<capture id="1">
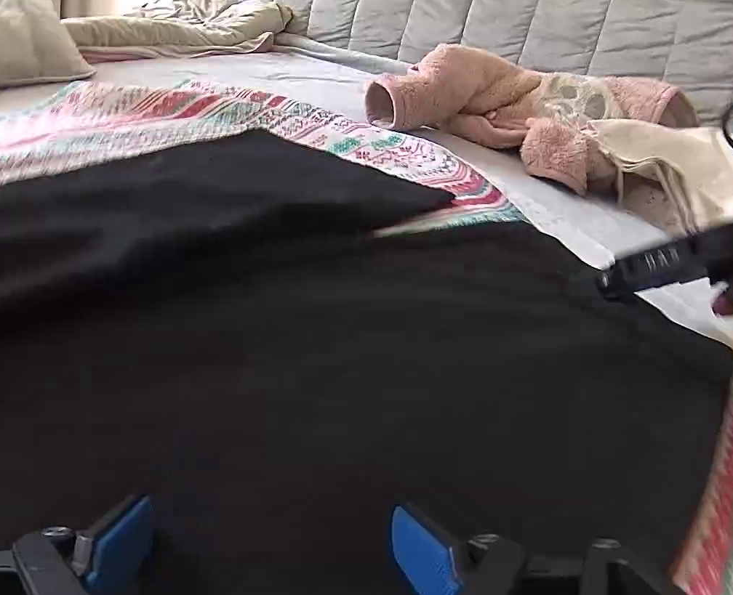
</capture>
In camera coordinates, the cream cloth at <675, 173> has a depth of 0.593 m.
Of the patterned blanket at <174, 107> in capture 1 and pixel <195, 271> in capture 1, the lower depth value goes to pixel <195, 271> in capture 1.
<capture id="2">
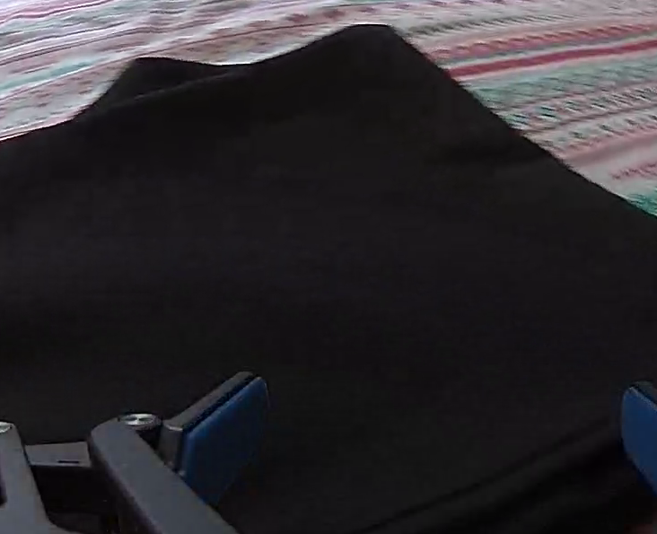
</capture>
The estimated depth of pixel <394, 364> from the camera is 0.190 m.
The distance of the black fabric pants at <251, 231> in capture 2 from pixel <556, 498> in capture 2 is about 0.144 m.
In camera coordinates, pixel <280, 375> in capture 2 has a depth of 0.189 m.
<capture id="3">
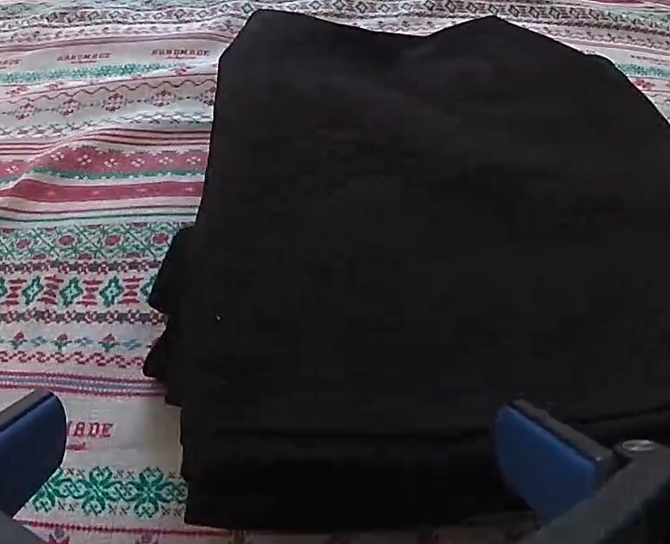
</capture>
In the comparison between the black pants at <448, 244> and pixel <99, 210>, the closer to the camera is the black pants at <448, 244>.
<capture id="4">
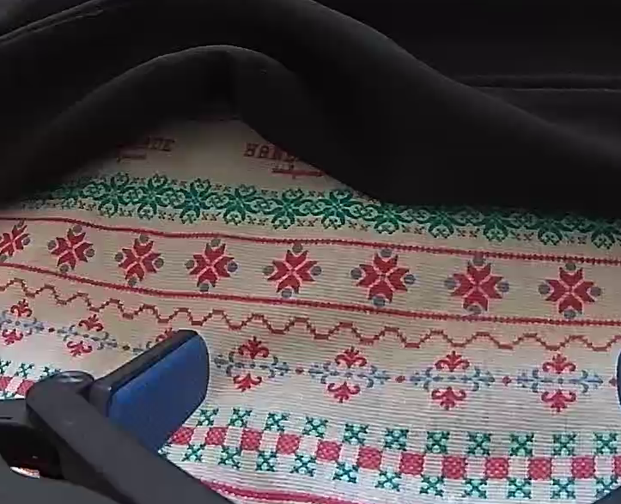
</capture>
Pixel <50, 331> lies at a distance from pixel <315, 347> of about 0.092 m.
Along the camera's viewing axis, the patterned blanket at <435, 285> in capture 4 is 0.187 m out.
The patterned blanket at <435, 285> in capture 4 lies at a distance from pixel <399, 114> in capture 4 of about 0.054 m.
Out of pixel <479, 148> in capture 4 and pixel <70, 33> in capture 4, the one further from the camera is pixel <70, 33> in capture 4.
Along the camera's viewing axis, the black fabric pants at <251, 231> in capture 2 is 0.243 m out.
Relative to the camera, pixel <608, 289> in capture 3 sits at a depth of 0.226 m.
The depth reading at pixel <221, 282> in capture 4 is 0.202 m.
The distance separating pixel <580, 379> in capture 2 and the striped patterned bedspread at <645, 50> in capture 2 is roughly 0.327 m.
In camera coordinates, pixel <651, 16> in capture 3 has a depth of 0.528 m.
